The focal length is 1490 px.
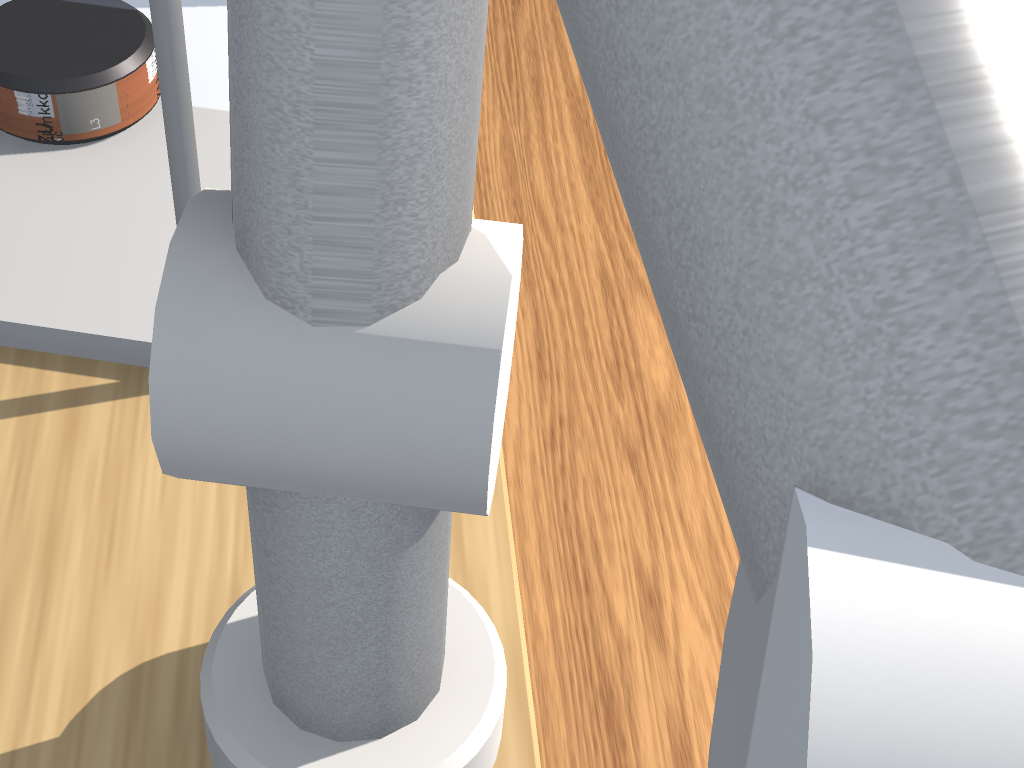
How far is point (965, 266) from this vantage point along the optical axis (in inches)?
6.09

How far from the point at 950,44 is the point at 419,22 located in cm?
16.0

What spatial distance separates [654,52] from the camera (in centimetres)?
17.2

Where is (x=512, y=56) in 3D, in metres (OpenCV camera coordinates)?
(0.001, -0.445, 2.023)

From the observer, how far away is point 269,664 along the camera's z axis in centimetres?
44.1

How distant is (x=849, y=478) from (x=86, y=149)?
58.4cm

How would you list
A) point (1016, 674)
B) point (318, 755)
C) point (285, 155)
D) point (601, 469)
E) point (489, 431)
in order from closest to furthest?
1. point (1016, 674)
2. point (285, 155)
3. point (489, 431)
4. point (318, 755)
5. point (601, 469)

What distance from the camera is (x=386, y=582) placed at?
0.40 meters

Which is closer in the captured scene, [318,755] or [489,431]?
[489,431]

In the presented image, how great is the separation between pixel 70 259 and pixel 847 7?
516mm

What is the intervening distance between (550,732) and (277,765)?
0.86m

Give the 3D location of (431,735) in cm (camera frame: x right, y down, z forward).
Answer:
(-2.4, 10.6, 45.1)

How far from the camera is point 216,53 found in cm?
74.4

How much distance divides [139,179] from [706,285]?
539 mm

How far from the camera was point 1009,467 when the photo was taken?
151mm

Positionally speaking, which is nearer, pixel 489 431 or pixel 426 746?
pixel 489 431

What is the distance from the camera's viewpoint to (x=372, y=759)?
444mm

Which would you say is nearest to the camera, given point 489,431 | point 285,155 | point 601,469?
point 285,155

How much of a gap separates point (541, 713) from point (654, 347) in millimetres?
488

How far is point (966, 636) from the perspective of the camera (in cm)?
14.3

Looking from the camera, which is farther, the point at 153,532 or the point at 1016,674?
the point at 153,532

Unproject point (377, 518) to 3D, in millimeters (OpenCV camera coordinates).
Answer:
(-34, 34, 376)

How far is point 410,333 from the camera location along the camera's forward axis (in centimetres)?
33.6
